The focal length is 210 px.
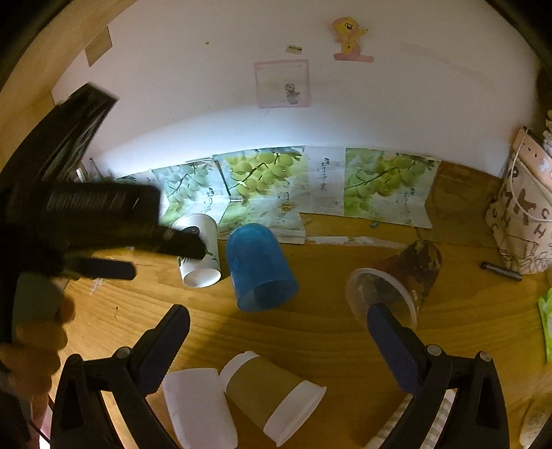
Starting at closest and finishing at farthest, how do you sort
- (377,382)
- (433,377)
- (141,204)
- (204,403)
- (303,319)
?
(433,377) < (141,204) < (204,403) < (377,382) < (303,319)

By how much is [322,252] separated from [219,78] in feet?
0.94

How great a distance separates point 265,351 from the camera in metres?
0.22

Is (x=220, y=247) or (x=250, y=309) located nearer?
(x=250, y=309)

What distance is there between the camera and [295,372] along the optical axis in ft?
0.65

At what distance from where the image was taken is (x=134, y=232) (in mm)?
71

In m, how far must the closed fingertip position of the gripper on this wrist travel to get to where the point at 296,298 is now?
0.13

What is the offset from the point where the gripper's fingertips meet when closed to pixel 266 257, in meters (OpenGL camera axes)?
(-0.015, 0.021, -0.105)

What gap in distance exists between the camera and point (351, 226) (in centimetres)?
31.4

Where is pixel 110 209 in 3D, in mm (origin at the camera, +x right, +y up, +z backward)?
(-65, 13, -62)

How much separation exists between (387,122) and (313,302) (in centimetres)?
25.9

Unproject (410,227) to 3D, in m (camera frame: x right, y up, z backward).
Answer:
(0.211, 0.026, -0.295)

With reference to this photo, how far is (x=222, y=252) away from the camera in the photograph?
1.045 feet

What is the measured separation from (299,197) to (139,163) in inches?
13.18

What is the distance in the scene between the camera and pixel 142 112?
25.9 cm

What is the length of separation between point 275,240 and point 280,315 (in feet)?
0.30

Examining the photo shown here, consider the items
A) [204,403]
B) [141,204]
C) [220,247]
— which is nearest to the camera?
[141,204]

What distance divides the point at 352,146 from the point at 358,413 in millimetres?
336

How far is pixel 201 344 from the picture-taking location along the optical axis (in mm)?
229

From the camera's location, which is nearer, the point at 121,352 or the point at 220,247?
the point at 121,352

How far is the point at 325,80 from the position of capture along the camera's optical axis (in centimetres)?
20.4

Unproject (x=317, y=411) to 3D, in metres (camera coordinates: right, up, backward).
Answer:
(0.039, -0.172, -0.166)

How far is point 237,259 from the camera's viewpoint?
24.5 cm

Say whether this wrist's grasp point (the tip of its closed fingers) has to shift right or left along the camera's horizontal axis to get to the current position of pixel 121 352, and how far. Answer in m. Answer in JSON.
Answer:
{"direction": "left", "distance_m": 0.065}

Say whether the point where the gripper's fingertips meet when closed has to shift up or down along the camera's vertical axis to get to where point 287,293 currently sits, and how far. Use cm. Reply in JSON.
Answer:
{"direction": "down", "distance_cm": 2.2}

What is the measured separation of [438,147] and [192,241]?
1.114 feet

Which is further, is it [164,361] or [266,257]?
[266,257]
